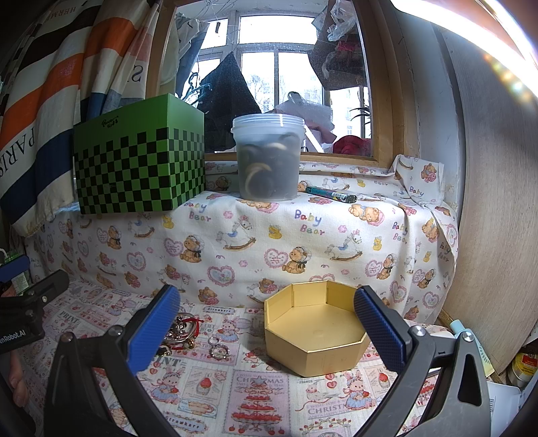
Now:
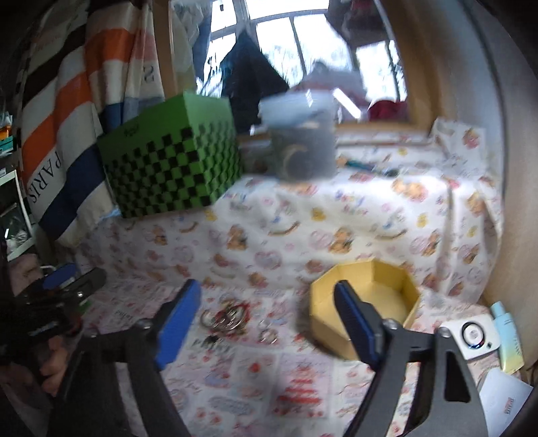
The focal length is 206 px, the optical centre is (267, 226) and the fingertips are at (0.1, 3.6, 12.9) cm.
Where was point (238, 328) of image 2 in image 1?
[187, 342]
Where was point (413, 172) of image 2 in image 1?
[371, 199]
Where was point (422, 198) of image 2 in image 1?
[379, 222]
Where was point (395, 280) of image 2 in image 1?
[349, 302]
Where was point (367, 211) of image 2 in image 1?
[324, 232]
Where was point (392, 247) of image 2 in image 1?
[347, 269]
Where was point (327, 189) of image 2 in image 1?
[286, 207]
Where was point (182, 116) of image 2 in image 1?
[161, 116]
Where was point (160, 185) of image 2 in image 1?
[125, 183]
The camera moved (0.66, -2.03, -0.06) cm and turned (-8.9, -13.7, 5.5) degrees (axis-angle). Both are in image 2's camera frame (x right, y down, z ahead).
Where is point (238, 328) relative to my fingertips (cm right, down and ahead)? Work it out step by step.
Match in image 1: (187, 342)
Lens distortion: too large to triangulate
Depth by eye ≈ 23.2 cm
Right of the camera ≈ -3.5 cm
Down from the camera ≈ 12.6 cm
Offset = (right, down, depth) - fingertips = (-3.5, 12.6, 23.2) - (0.1, 3.6, 12.9) = (-3.6, 9.0, 10.3) cm
Would the fingertips close on that exact spot? no
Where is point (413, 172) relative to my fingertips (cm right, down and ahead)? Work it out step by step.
Match in image 1: (371, 199)
Lens distortion: too large to triangulate
Depth by eye ≈ 19.9 cm
Right of the camera ≈ 17.8 cm
Down from the camera ≈ -6.7 cm
Offset = (right, down, depth) - fingertips = (17.8, -6.7, 19.9) - (0.1, 3.6, 12.9) = (17.7, -10.3, 7.0) cm
Would the fingertips close on that exact spot? no
